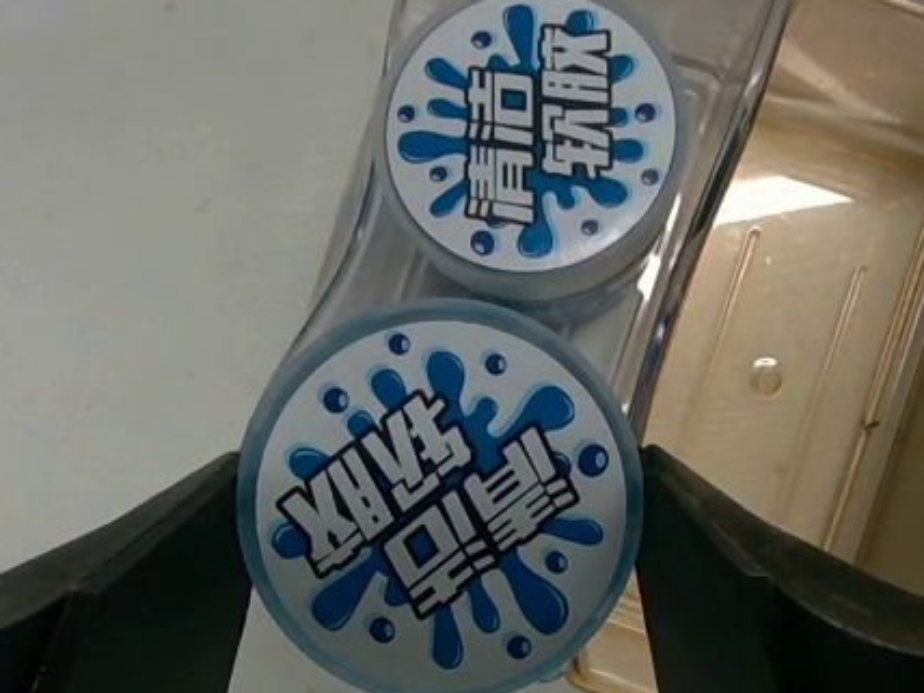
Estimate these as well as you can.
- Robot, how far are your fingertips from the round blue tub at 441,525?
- 2.4 cm.
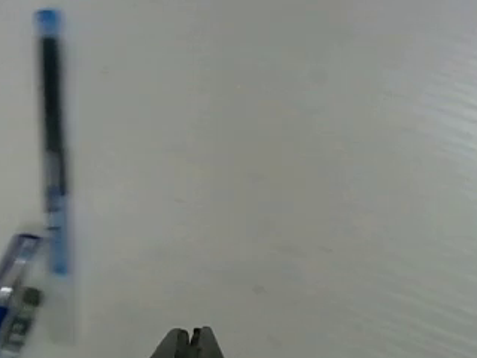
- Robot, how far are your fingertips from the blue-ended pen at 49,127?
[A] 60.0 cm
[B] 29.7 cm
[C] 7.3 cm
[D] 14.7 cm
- [D]
